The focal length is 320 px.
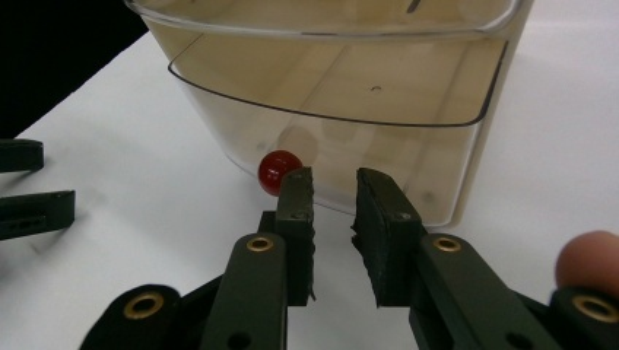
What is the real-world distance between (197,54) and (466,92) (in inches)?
5.96

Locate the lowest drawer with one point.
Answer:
(343, 137)

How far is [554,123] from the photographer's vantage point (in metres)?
0.17

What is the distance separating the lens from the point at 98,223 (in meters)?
0.20

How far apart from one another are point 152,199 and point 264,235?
158mm

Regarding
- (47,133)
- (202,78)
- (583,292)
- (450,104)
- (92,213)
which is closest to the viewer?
(583,292)

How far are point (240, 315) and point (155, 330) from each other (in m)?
0.01

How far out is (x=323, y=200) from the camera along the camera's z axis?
0.565 ft

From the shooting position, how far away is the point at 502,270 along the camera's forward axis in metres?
0.13

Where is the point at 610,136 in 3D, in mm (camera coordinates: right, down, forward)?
(150, -19, 156)

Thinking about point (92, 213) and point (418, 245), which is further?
point (92, 213)

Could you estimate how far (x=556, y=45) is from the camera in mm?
203

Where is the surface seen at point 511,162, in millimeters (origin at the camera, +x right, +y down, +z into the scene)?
(103, -6, 160)

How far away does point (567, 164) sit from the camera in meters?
0.15

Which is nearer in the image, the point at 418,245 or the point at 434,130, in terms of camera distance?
the point at 418,245

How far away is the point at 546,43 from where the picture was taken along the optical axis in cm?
20.6

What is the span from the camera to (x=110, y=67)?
32.9 centimetres

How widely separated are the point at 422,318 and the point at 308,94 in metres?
0.17
